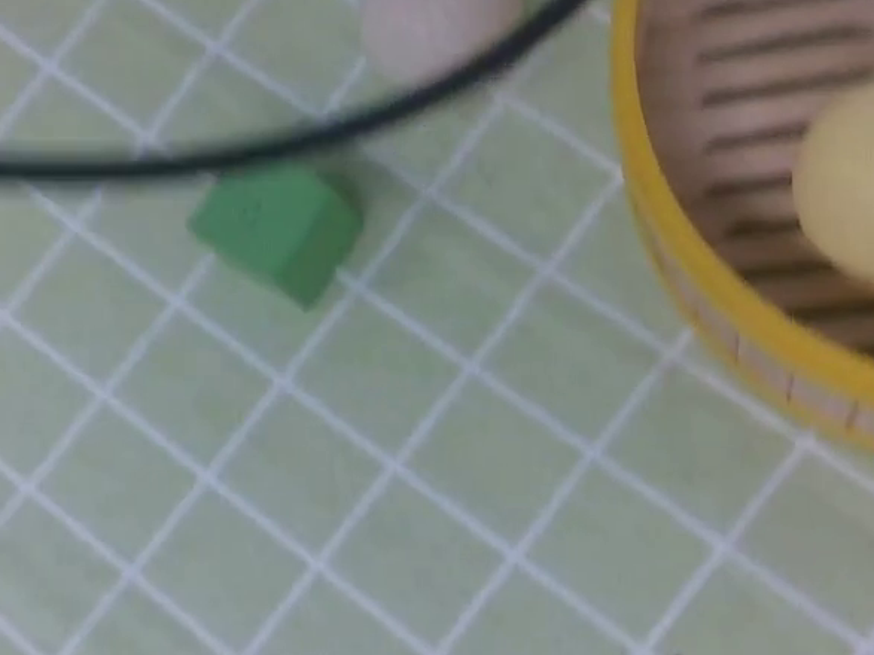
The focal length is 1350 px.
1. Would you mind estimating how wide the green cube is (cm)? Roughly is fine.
4 cm.
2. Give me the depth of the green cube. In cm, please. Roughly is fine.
41 cm.
